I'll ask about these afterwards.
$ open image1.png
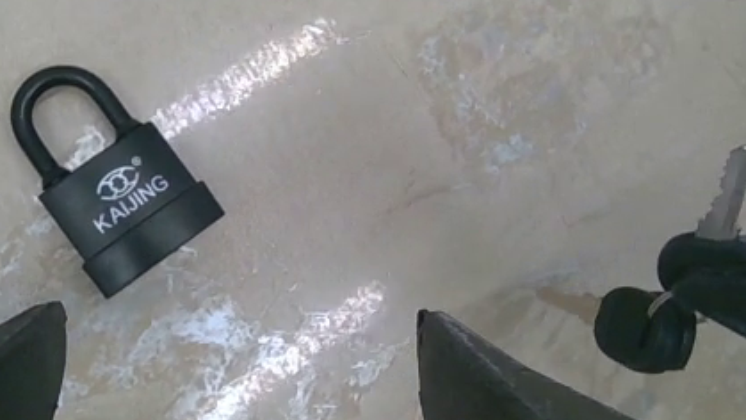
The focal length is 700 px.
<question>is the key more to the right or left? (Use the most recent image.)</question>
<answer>right</answer>
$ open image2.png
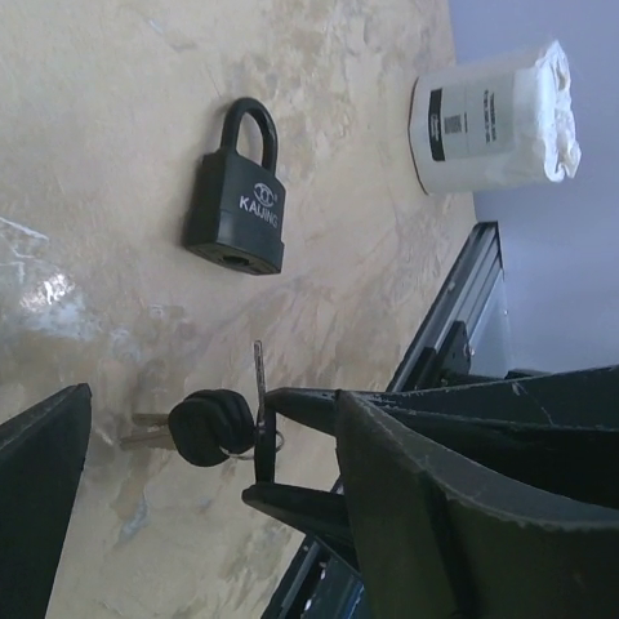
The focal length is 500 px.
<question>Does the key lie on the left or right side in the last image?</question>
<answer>left</answer>
